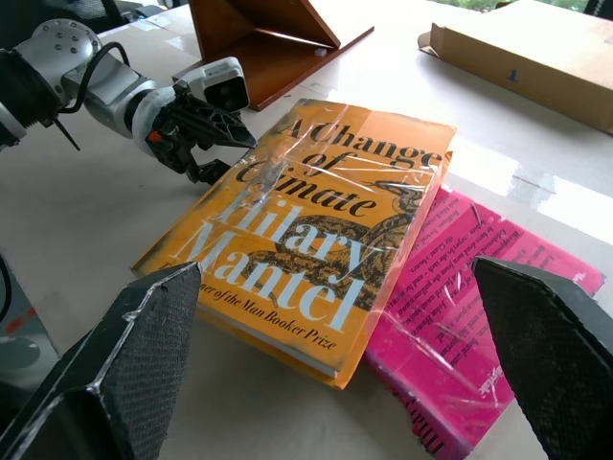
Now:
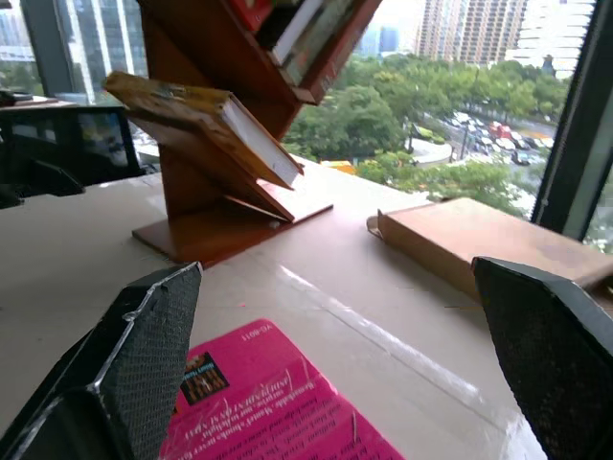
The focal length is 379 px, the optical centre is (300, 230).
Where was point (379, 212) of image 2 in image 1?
[434, 26]
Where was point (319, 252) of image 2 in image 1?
[376, 76]
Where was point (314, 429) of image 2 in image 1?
[440, 219]
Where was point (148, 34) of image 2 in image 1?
out of view
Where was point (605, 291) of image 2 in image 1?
out of view
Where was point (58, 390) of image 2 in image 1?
on the gripper
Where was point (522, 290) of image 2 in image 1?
on the gripper
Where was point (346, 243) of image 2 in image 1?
[401, 65]
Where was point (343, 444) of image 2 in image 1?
[469, 226]
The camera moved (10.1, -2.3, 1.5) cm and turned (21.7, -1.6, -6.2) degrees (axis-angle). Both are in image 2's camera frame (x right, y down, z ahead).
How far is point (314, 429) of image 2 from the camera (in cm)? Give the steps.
Same point in image 1: (440, 219)
Lens distortion: small
Without the rotation = (440, 219) rotated by (-21.7, 1.6, 6.2) degrees = (455, 386)
Disparity in x = 455 - 314 = 141 px
Pixels from centre = 455 - 300 = 155 px
Depth = (focal length * move right - pixels from centre * move ahead) / disparity = (379 * 10.1 - 155 * 1.5) / 141 = (3827.9 - 232.5) / 141 = 3595.4 / 141 = 25.5 cm
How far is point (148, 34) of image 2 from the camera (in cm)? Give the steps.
Same point in image 1: out of view, so can't triangulate
Depth by eye: about 50.3 cm
